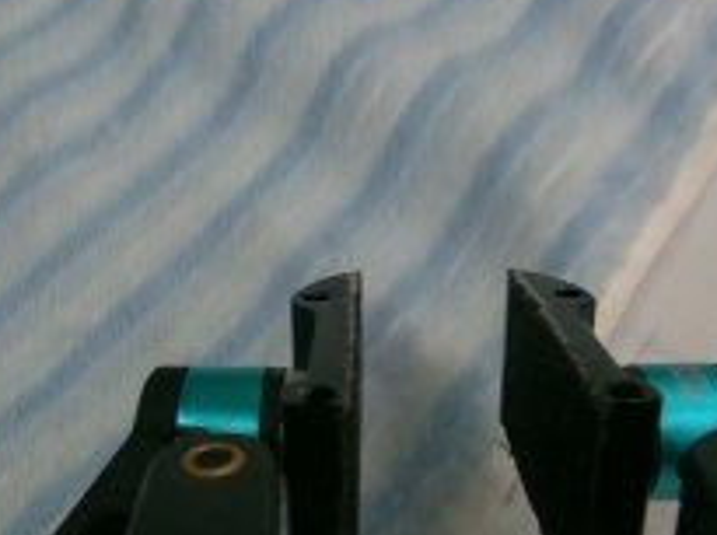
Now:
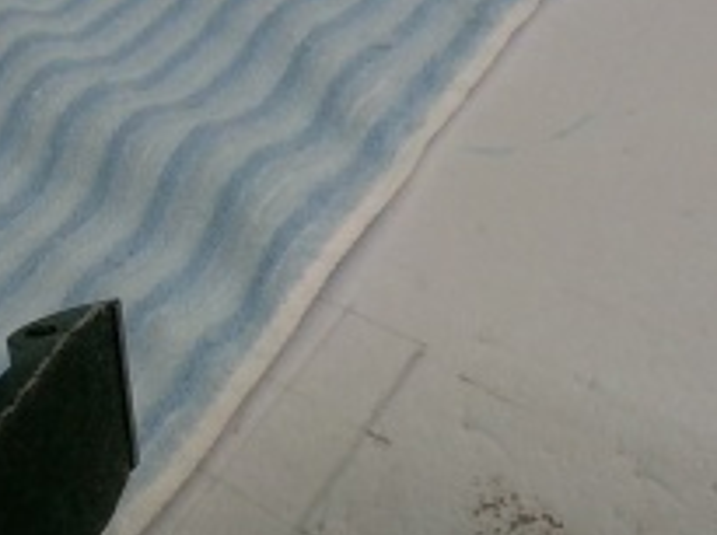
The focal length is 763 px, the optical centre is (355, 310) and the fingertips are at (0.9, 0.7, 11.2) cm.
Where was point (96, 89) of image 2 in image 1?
out of view
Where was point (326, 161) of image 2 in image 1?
[613, 126]
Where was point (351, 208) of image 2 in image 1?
[658, 199]
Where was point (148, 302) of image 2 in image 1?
[389, 304]
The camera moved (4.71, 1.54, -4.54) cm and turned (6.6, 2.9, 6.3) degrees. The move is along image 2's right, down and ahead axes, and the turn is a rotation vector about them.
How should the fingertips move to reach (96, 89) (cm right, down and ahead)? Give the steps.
In image 1: out of view, so can't triangulate
Estimated depth ≈ 22.9 cm
Right of the camera = (x - centre x) * depth / focal length = (96 - 355) * 22.9 / 763 = -7.8 cm
Down from the camera = (y - centre y) * depth / focal length = (89 - 310) * 22.9 / 763 = -6.6 cm
From the fingertips = (right, down, depth) - fingertips = (-7.8, -6.6, 22.9) - (0.9, 0.7, 11.2) = (-8.7, -7.3, 11.7) cm
Between the fingers? no
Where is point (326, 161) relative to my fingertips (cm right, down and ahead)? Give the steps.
In image 1: (613, 126)
Lens distortion: small
Corrected for the turn = (613, 126) rotated by (-6.6, -2.9, -6.3) degrees = (549, 195)
Disparity in x = 549 - 326 = 223 px
Pixels from centre = 549 - 355 = 194 px
Depth = (focal length * move right - pixels from centre * move ahead) / disparity = (763 * 4.71 - 194 * (-4.54)) / 223 = (3593.73 - (-880.76)) / 223 = 4474.49 / 223 = 20.1 cm
Right of the camera = (x - centre x) * depth / focal length = (326 - 355) * 20.1 / 763 = -0.8 cm
Down from the camera = (y - centre y) * depth / focal length = (161 - 310) * 20.1 / 763 = -3.9 cm
From the fingertips = (right, down, depth) - fingertips = (-0.8, -3.9, 20.1) - (0.9, 0.7, 11.2) = (-1.7, -4.6, 8.9) cm
Between the fingers? no
